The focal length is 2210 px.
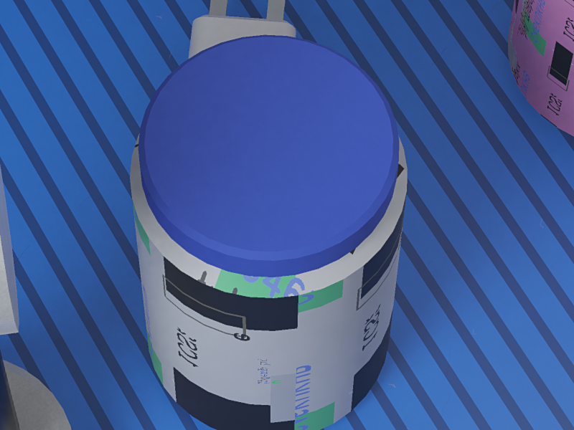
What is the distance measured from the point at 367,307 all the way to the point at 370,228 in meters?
0.046

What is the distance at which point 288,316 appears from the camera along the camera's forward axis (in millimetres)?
682

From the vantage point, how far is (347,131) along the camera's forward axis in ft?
2.213

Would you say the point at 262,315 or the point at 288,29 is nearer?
the point at 262,315

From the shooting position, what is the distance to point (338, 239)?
0.658m

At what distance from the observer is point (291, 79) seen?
2.241ft

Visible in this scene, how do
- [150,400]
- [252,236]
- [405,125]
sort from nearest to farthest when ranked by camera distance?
[252,236] < [150,400] < [405,125]

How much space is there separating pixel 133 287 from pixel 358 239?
6.25 inches

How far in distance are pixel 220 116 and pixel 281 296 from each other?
0.058m

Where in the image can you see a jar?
(268, 232)

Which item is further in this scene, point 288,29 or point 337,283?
point 288,29

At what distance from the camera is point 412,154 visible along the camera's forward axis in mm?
831

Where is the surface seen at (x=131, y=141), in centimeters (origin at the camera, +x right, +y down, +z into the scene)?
(-5.9, -2.8, 83.2)

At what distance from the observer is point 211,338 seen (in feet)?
2.312

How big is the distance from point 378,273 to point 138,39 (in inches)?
7.95

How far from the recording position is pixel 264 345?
0.700m

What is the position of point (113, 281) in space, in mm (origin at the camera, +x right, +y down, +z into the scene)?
(-63, 24, 804)

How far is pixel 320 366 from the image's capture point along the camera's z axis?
2.370ft
